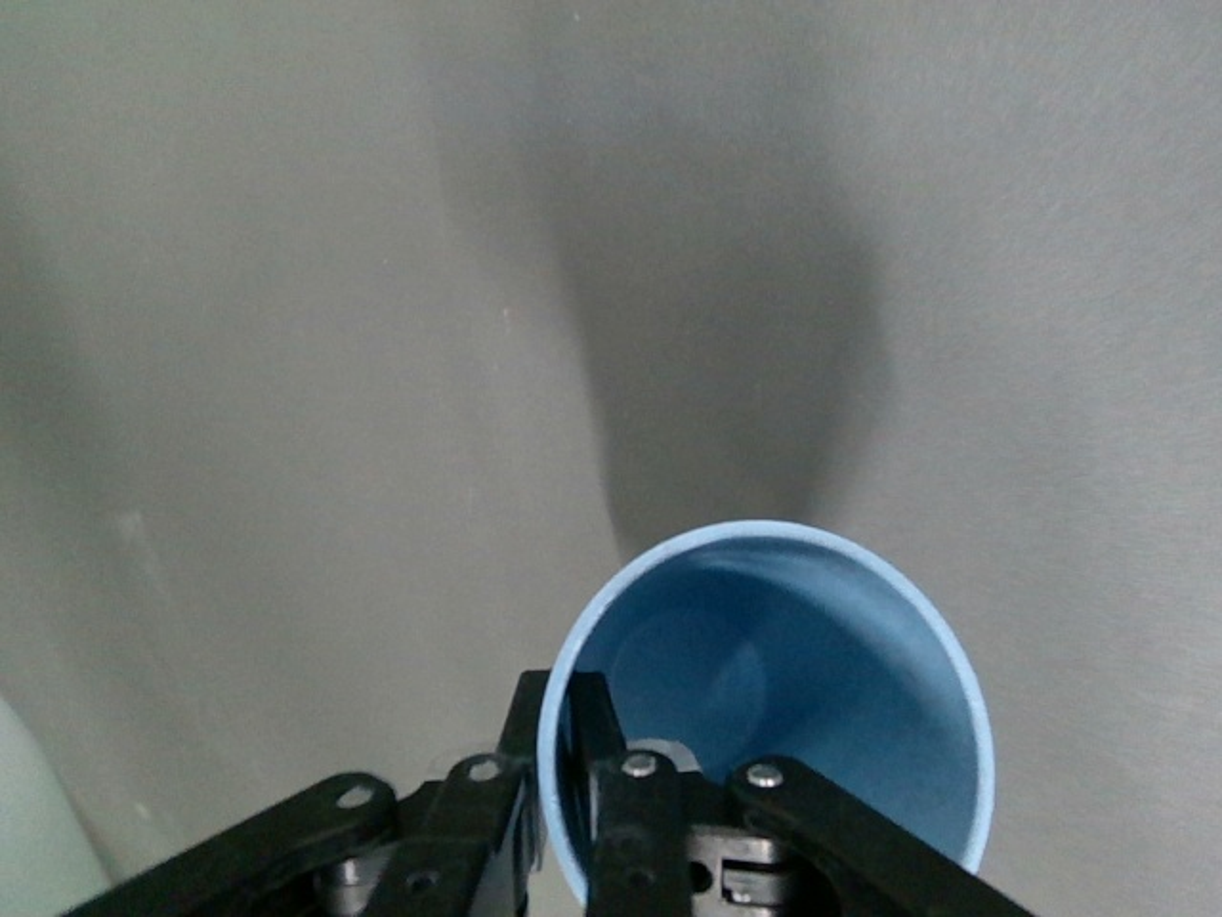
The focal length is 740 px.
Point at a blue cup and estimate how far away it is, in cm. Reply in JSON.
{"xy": [749, 640], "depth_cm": 22.2}
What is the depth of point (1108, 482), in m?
0.188
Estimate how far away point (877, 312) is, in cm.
20.1
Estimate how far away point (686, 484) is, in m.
0.245
